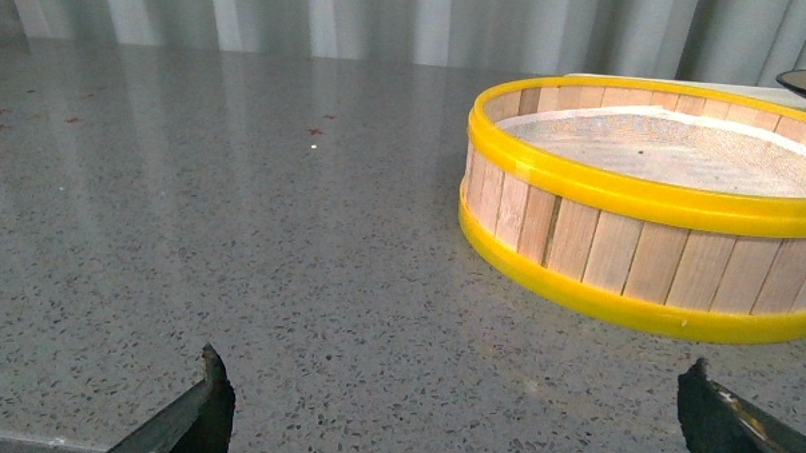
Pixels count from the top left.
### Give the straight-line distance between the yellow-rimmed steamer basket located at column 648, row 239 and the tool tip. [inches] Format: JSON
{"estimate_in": 6.0}

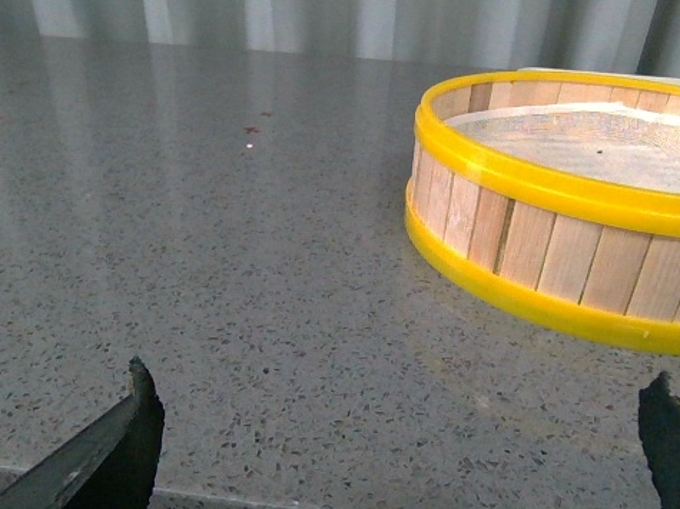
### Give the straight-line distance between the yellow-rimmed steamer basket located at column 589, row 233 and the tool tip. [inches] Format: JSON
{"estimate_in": 5.9}

